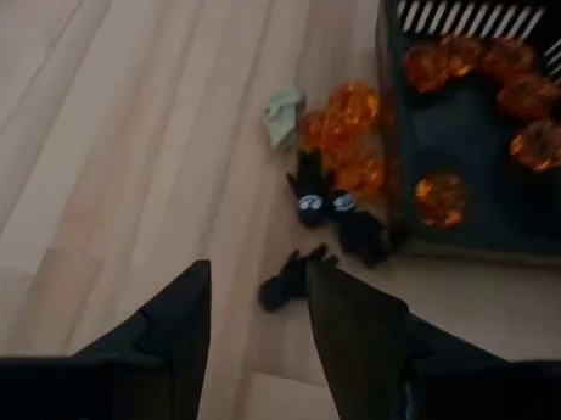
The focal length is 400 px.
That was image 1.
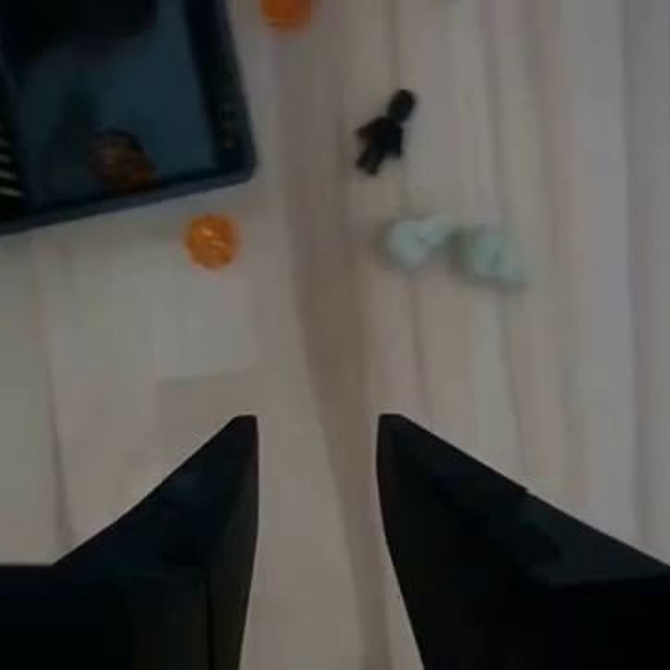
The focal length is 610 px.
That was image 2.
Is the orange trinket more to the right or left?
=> left
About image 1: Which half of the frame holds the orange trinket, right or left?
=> right
